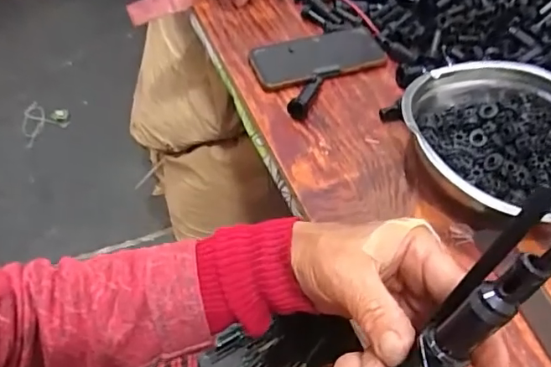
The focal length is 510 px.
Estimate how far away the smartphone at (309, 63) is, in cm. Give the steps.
Edges: (253, 71), (378, 43)
True size across the view ≈ 16.4 cm
Size in pixels = √((378 − 253)² + (71 − 43)²) = 128 px
Distance from the camera = focal length × true size / size in pixels = 510 × 16.4 / 128 = 65.3 cm
